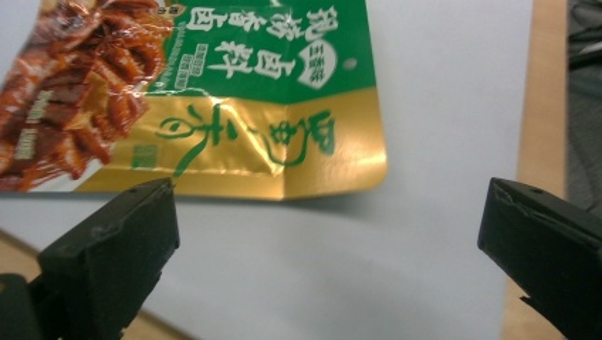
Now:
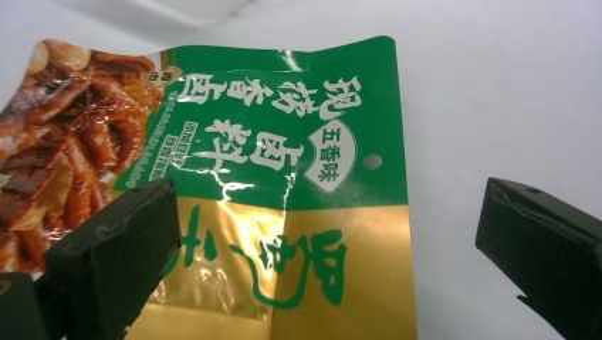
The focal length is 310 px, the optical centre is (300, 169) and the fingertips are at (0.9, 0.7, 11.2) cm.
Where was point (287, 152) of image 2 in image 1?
[283, 65]
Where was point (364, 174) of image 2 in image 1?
[343, 73]
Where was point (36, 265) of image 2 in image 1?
[91, 154]
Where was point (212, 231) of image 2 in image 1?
[231, 120]
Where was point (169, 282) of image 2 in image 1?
[202, 157]
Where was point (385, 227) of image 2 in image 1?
[361, 104]
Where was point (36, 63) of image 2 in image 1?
[47, 2]
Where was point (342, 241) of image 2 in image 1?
[331, 117]
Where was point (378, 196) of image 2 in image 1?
[354, 86]
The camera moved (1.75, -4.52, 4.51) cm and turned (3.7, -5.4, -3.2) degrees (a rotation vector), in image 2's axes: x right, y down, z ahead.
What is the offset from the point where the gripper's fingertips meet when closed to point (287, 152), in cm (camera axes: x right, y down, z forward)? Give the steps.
In image 1: (283, 65)
Lens distortion: small
Corrected for the turn = (283, 65) rotated by (-3.7, 5.4, 3.2) degrees = (317, 87)
Parallax in y = 87 - 152 = -65 px
Pixels from centre = 87 - 169 = -82 px
Depth = (focal length × move down - pixels from centre × move ahead) / parallax = (310 × (-4.52) - (-82) × 4.51) / (-65) = (-1401.2 - (-369.82)) / (-65) = -1031.38 / (-65) = 15.9 cm
Right of the camera = (x - centre x) × depth / focal length = (287 - 300) × 15.9 / 310 = -0.7 cm
Down from the camera = (y - centre y) × depth / focal length = (152 - 169) × 15.9 / 310 = -0.9 cm
Offset = (right, down, depth) - fingertips = (-0.7, -0.9, 15.9) - (0.9, 0.7, 11.2) = (-1.6, -1.6, 4.7) cm
Would closing now pinch that exact spot? no
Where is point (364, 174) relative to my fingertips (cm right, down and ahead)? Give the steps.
In image 1: (343, 73)
Lens distortion: small
Corrected for the turn = (343, 73) rotated by (-3.7, 5.4, 3.2) degrees = (377, 96)
Parallax in y = 96 - 174 = -78 px
Pixels from centre = 96 - 169 = -73 px
Depth = (focal length × move down - pixels from centre × move ahead) / parallax = (310 × (-4.52) - (-73) × 4.51) / (-78) = (-1401.2 - (-329.23)) / (-78) = -1071.97 / (-78) = 13.7 cm
Right of the camera = (x - centre x) × depth / focal length = (364 - 300) × 13.7 / 310 = 2.8 cm
Down from the camera = (y - centre y) × depth / focal length = (174 - 169) × 13.7 / 310 = 0.2 cm
Offset = (right, down, depth) - fingertips = (2.8, 0.2, 13.7) - (0.9, 0.7, 11.2) = (1.9, -0.5, 2.5) cm
Would closing now pinch that exact spot? no
